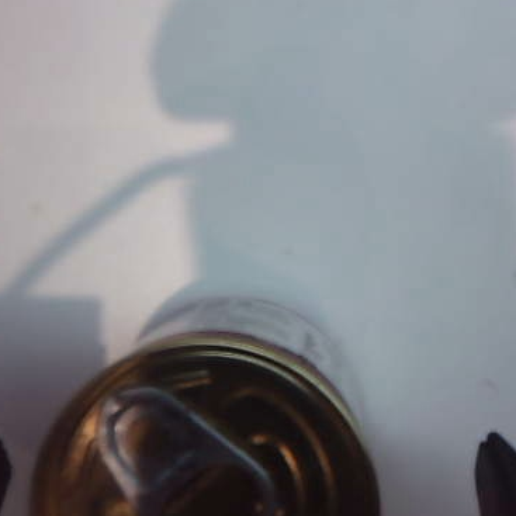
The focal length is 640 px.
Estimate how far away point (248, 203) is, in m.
0.137
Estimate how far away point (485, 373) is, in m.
0.137
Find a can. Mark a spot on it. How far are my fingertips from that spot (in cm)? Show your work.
Where the fingertips would meet: pixel (244, 456), depth ≈ 9.6 cm
Can: pixel (217, 437), depth ≈ 10.1 cm
Ahead = object depth − fingertip depth = 10.1 − 9.6 = 0.5 cm
Right of the fingertips ≈ -0.5 cm
Down from the fingertips ≈ -0.1 cm
Total distance = √(ahead² + right² + down²) = √(0.5² + (-0.5)² + (-0.1)²) = 0.7 cm
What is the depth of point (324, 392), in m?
0.104
